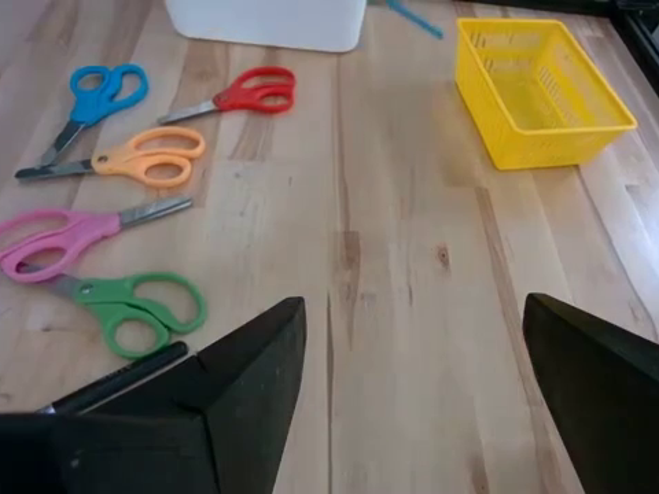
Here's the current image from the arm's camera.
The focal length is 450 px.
The TCP must translate sideways to align with the red scissors, by 11 cm to the left.
Projected onto the approach axis, the distance from the fingertips to the yellow basket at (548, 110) comes to 36 cm.
Only counting the approach direction, the red scissors are forward of the fingertip plane by 32 cm.
